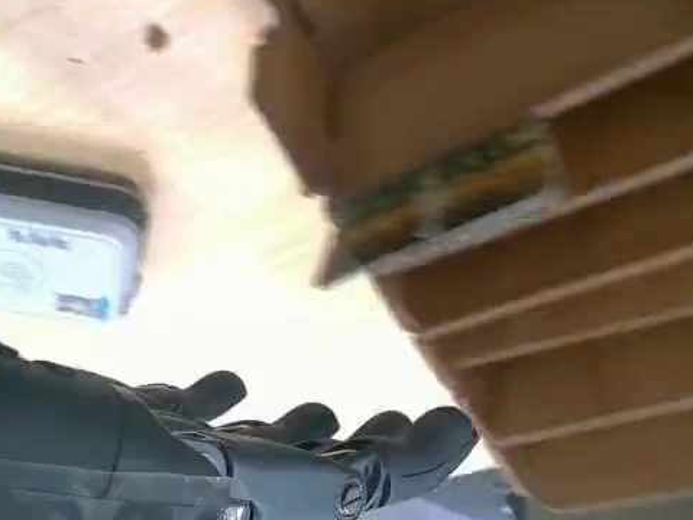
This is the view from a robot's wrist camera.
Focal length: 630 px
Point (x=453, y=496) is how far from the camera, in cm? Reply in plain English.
Its depth is about 353.5 cm.
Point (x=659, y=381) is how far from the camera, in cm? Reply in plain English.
19.6 cm or so.
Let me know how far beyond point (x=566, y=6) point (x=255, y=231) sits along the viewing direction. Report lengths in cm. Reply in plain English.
That's about 15.4 cm.
